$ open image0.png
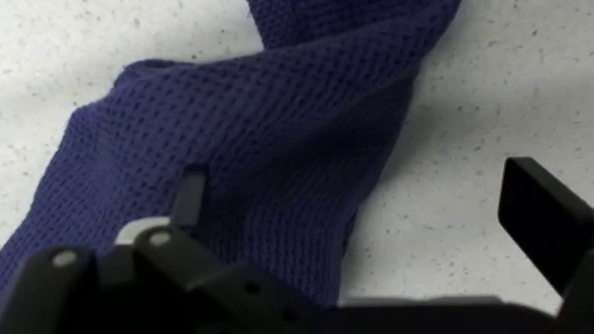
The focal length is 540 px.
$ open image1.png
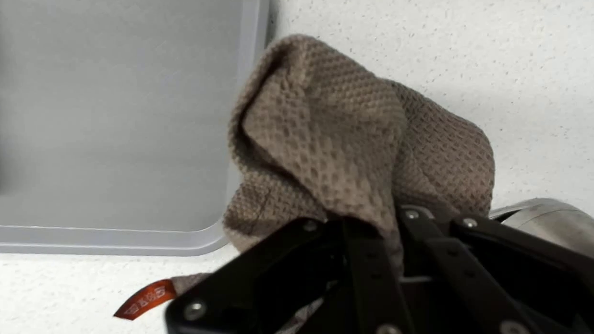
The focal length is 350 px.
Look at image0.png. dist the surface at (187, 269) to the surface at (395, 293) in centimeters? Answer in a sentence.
A string stretched from the surface at (187, 269) to the surface at (395, 293) would measure 22.8 centimetres.
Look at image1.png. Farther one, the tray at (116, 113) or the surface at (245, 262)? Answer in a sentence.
Of the tray at (116, 113) and the surface at (245, 262), the one with the larger depth is the tray at (116, 113).
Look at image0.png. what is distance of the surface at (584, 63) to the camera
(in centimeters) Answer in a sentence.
The surface at (584, 63) appears at a camera distance of 25.3 centimetres.
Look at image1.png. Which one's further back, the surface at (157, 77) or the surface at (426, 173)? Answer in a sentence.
Of the surface at (157, 77) and the surface at (426, 173), the more distant from the viewpoint is the surface at (157, 77).
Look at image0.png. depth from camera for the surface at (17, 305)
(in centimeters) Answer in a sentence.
The distance from the camera to the surface at (17, 305) is 9.2 centimetres.
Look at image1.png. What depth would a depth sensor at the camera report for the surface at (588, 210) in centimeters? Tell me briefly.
The surface at (588, 210) sits 45.4 centimetres from the camera.
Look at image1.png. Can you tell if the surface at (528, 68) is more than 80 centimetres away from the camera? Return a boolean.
False
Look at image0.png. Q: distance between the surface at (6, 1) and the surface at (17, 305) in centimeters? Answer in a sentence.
Measured point to point, the surface at (6, 1) and the surface at (17, 305) are 15.3 centimetres apart.
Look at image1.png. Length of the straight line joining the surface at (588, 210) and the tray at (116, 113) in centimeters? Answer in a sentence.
Between the surface at (588, 210) and the tray at (116, 113), the distance is 56.8 centimetres.
